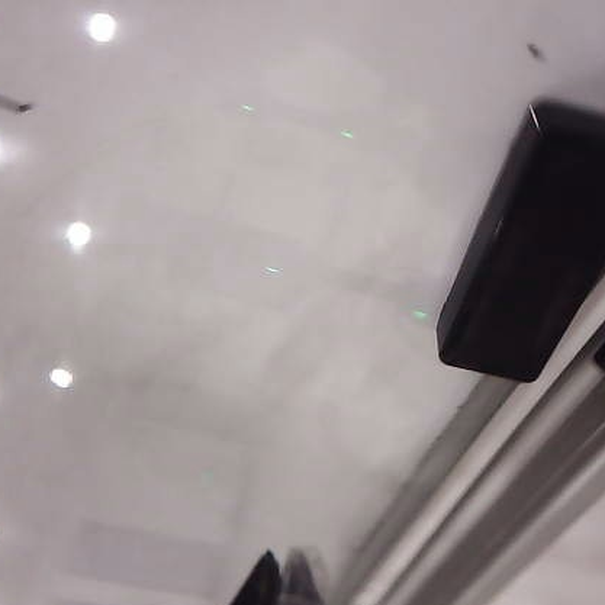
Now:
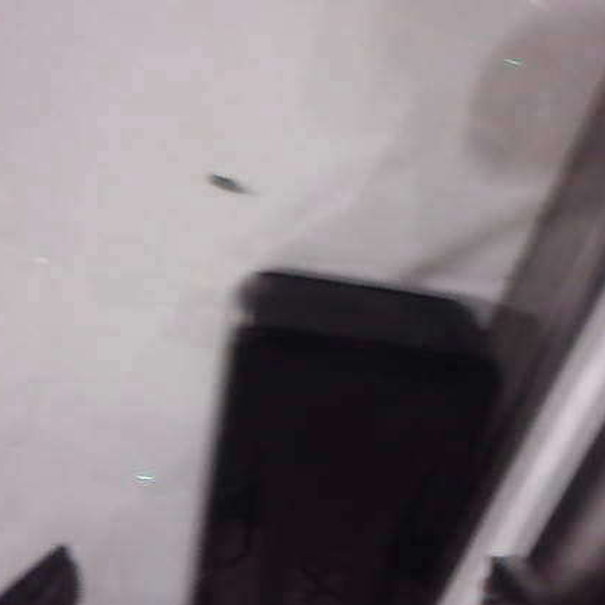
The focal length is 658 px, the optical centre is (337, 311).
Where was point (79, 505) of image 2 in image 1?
[384, 225]
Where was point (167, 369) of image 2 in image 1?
[454, 149]
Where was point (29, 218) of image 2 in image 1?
[405, 55]
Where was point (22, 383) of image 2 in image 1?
[374, 150]
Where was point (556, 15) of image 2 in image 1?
out of view
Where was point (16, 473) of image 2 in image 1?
[356, 202]
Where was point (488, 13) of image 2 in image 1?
out of view
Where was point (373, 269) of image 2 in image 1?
[586, 99]
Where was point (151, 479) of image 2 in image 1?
[428, 214]
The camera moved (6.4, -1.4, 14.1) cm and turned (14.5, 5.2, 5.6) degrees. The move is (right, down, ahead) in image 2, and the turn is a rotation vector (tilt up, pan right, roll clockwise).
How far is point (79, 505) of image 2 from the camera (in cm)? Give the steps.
In image 1: (384, 225)
Lens distortion: small
Corrected for the turn = (384, 225) rotated by (-14.5, -5.2, -5.6) degrees = (324, 391)
Parallax in x = 324 - 79 = 245 px
Pixels from centre = 324 - 337 = -13 px
Depth = (focal length * move right - pixels from centre * move ahead) / parallax = (658 * 6.4 - (-13) * 14.1) / 245 = (4211.2 - (-183.3)) / 245 = 4394.5 / 245 = 17.9 cm
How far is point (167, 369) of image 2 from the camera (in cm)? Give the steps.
In image 1: (454, 149)
Lens distortion: small
Corrected for the turn = (454, 149) rotated by (-14.5, -5.2, -5.6) degrees = (383, 312)
Parallax in x = 383 - 167 = 216 px
Pixels from centre = 383 - 337 = 46 px
Depth = (focal length * move right - pixels from centre * move ahead) / parallax = (658 * 6.4 - 46 * 14.1) / 216 = (4211.2 - 648.6) / 216 = 3562.6 / 216 = 16.5 cm
